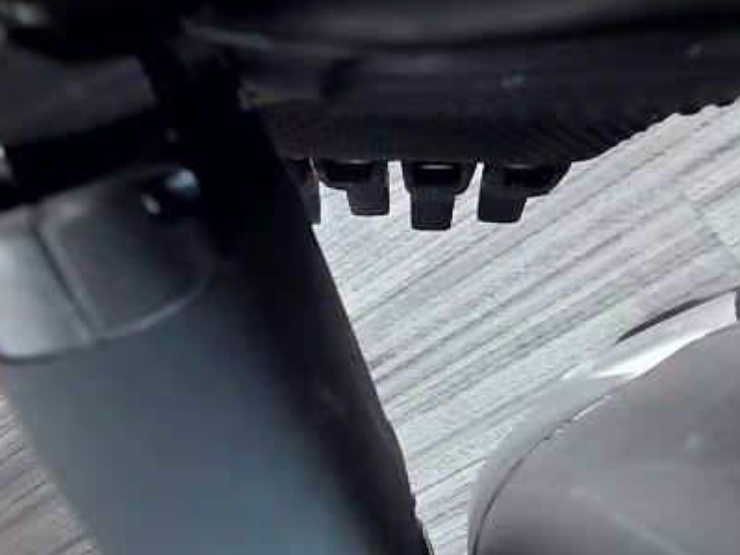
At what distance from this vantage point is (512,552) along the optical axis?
12.0cm

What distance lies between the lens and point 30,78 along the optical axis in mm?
48

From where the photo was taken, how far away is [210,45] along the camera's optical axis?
2.07 inches

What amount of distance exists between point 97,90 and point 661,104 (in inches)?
2.20

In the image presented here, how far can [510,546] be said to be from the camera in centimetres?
12.2

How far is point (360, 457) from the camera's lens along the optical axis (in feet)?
0.20

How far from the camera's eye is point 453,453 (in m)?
0.61

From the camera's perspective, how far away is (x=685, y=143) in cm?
56.2

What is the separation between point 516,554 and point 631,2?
110 mm

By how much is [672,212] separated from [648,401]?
50.5cm

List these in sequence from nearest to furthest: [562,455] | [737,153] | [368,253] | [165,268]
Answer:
[165,268] < [562,455] < [737,153] < [368,253]

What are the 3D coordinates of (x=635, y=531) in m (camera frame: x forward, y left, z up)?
(0.100, -0.050, -0.048)

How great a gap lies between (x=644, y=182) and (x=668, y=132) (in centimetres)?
5.5

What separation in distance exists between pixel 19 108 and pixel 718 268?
0.61 metres

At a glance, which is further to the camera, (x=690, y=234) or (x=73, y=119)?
(x=690, y=234)

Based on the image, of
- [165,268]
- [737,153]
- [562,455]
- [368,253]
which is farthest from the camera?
[368,253]

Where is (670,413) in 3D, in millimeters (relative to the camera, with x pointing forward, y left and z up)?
(115, -64, -29)

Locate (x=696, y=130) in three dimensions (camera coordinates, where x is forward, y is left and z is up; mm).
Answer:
(560, -327, 146)

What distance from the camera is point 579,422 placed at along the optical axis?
0.477ft

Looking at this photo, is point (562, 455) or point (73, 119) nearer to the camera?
point (73, 119)

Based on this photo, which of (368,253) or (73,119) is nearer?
(73,119)

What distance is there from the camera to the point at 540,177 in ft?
0.36

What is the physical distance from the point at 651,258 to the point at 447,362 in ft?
0.78
